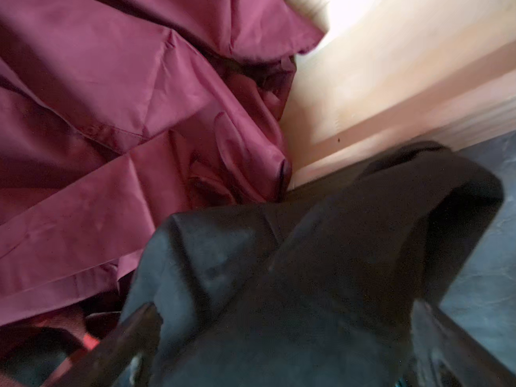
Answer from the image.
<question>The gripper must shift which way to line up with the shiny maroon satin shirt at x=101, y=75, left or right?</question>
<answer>Left</answer>
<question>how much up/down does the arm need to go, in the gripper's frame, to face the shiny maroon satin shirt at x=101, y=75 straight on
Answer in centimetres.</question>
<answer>4 cm up</answer>
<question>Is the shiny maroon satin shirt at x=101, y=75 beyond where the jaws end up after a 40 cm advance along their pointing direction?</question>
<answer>No</answer>
